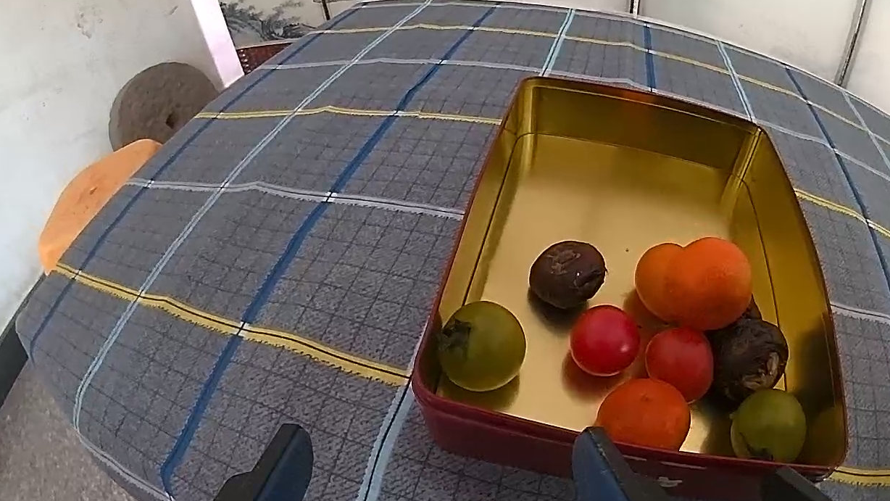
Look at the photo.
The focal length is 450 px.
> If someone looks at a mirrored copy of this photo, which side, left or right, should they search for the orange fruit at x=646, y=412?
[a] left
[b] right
a
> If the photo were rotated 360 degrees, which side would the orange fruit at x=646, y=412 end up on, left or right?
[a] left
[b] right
b
